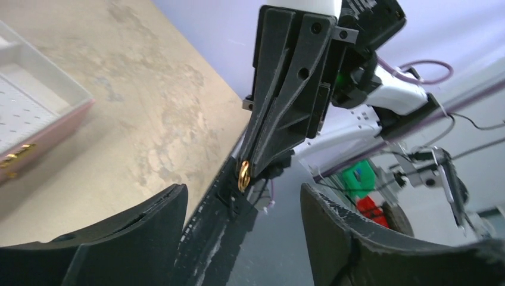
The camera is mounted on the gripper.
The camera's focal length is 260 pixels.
Operator: Say whether the arm needs to shift left or right to align with the pink quilted rectangular box at x=51, y=121.
Robot: Left.
Operator: How much more must the gripper move forward for its fingers to be level with the pink quilted rectangular box at x=51, y=121 (millimeters)?
Robot: Around 137 mm to go.
